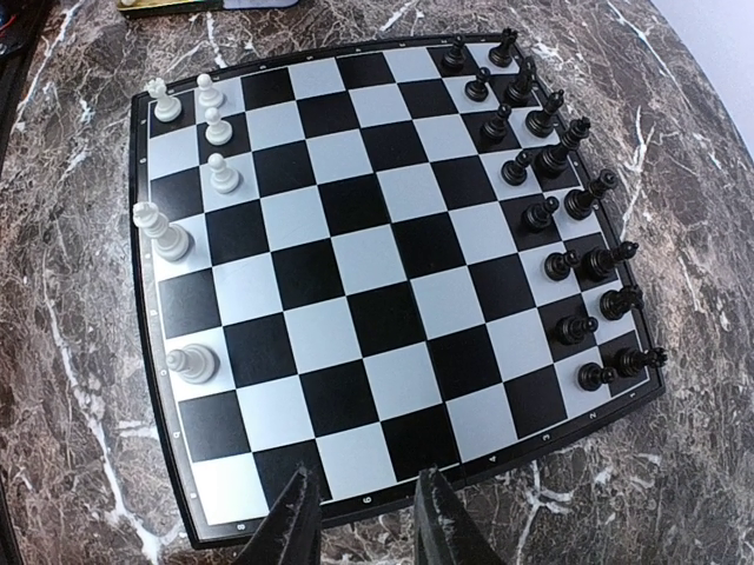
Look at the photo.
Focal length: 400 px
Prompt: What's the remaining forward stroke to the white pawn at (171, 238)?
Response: 11.5 centimeters

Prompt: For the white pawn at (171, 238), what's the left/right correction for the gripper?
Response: Left by 9.8 centimeters

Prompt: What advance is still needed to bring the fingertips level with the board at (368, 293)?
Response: 11.5 centimeters

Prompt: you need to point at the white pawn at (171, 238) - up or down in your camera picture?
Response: Up

